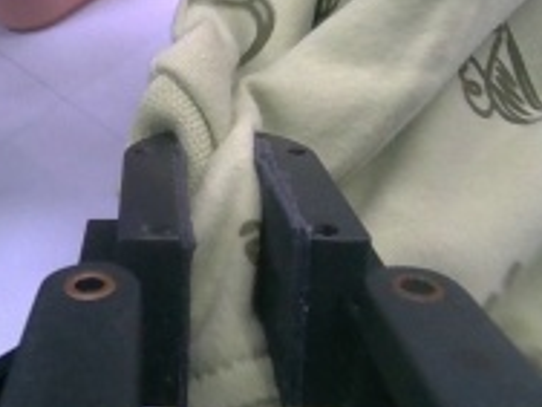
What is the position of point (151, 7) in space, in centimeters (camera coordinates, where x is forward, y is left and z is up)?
(33.0, 6.5, 10.7)

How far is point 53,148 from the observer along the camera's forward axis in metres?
0.269

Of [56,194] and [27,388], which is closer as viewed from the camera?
[27,388]

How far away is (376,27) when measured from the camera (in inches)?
5.01

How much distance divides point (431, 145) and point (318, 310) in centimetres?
9.2

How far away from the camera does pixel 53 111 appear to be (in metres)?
0.285

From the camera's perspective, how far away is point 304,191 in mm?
88

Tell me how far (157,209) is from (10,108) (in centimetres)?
24.2

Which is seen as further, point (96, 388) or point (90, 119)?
point (90, 119)

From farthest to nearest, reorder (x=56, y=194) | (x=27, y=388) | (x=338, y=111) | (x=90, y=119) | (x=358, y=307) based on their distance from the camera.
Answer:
(x=90, y=119) → (x=56, y=194) → (x=338, y=111) → (x=358, y=307) → (x=27, y=388)

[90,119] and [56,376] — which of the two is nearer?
[56,376]

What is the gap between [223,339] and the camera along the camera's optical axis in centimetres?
8.9

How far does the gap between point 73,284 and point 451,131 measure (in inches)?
4.61

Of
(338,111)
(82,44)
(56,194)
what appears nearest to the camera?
(338,111)

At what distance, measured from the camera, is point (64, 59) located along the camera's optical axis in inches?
12.19

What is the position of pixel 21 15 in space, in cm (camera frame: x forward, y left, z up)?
(32.0, 13.6, 10.3)

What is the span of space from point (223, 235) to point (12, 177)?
196 millimetres

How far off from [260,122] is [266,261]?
39 millimetres

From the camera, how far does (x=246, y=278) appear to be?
93 millimetres

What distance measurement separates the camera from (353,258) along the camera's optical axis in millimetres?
79

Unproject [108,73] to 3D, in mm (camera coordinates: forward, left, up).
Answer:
(298, 80, 64)

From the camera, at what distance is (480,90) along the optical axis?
0.167 meters

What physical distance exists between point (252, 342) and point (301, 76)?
2.19 inches
